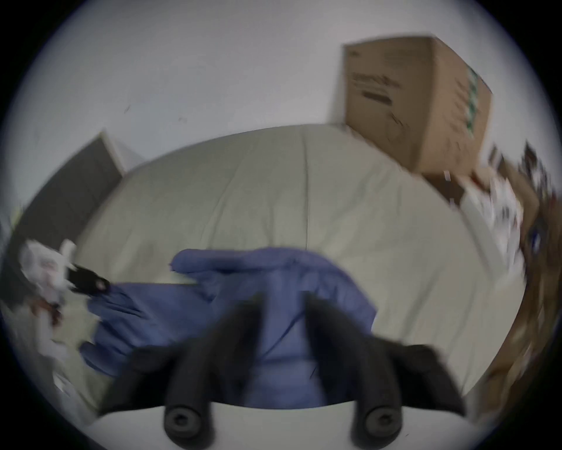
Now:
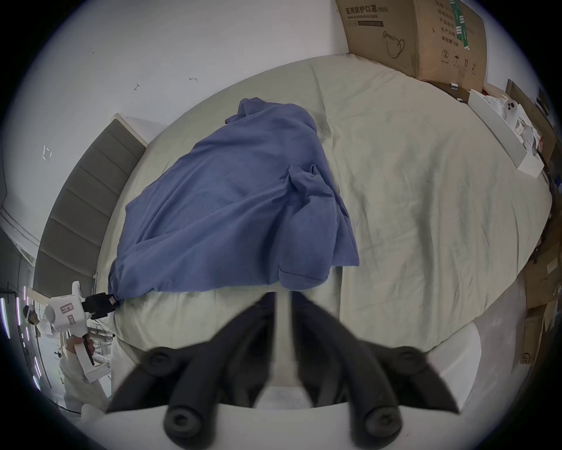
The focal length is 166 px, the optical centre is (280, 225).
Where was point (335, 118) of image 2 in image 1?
[316, 255]
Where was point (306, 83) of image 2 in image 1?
[295, 172]
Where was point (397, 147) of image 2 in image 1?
[375, 312]
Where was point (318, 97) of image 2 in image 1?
[304, 205]
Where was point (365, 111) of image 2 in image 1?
[353, 245]
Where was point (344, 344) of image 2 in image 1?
on the gripper
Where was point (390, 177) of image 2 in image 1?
hidden
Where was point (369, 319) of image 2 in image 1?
out of view
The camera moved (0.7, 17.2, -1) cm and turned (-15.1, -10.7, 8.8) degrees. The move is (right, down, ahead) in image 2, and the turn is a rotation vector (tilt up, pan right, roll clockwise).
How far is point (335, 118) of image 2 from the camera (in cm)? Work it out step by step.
Match in image 1: (316, 255)
Lens distortion: too large to triangulate
Depth by eye ≈ 26.8 cm
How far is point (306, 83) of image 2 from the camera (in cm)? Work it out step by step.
Match in image 1: (295, 172)
Lens distortion: too large to triangulate
Depth by eye ≈ 39.2 cm
